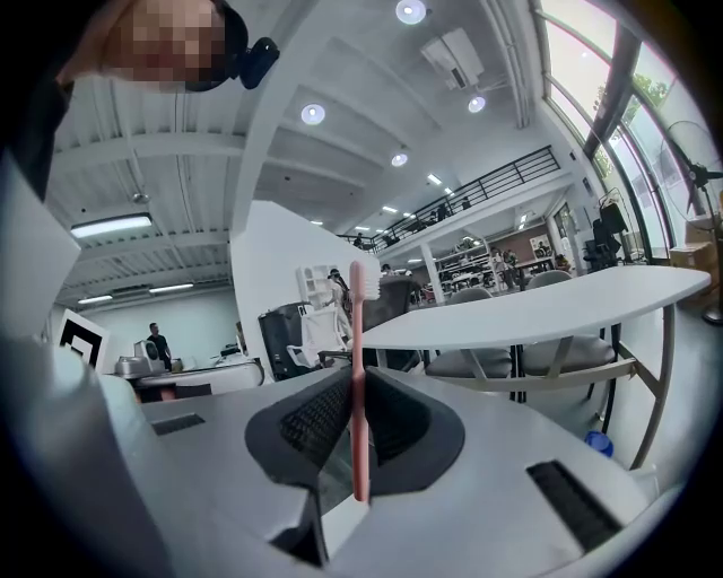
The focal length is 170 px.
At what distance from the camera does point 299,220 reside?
3.785m

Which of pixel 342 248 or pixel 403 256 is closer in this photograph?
pixel 342 248

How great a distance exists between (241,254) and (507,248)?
6.724m

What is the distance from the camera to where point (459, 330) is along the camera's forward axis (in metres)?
0.449

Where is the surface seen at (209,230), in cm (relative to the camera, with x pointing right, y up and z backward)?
(-249.5, 88.4, -217.7)

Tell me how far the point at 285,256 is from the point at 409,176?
5.258 metres

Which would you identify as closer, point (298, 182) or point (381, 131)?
point (381, 131)

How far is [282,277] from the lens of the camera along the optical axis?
3.128m

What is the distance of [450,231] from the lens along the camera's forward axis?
507.1cm

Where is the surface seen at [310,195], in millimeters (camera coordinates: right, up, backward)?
(-2028, 3532, -6168)

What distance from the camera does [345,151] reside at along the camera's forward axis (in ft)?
15.556

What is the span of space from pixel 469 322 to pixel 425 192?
6.703 meters

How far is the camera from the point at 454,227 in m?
4.899

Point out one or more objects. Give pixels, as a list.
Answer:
- pink toothbrush (359, 374)

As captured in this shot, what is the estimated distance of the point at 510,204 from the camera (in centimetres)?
356.1

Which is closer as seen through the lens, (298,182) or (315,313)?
(315,313)

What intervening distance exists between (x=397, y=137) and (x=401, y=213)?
3109 mm

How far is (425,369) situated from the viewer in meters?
0.844
